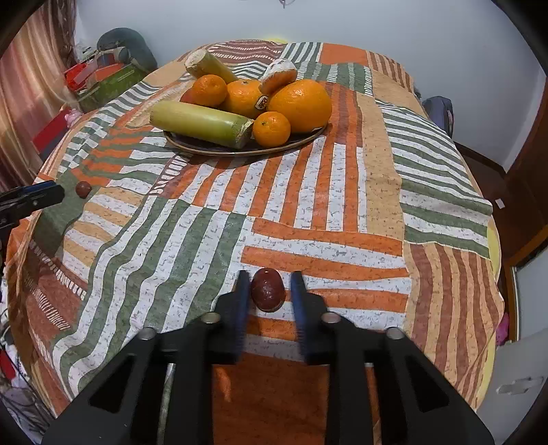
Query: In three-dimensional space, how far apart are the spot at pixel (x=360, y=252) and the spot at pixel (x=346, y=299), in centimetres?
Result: 3.8 centimetres
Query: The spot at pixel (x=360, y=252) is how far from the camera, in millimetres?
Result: 136 millimetres
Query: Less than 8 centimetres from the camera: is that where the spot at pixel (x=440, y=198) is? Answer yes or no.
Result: no
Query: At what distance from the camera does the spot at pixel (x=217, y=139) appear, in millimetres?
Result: 177 millimetres
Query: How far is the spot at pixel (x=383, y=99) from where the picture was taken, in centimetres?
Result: 28.1 centimetres
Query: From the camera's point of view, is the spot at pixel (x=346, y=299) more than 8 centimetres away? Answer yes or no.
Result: yes
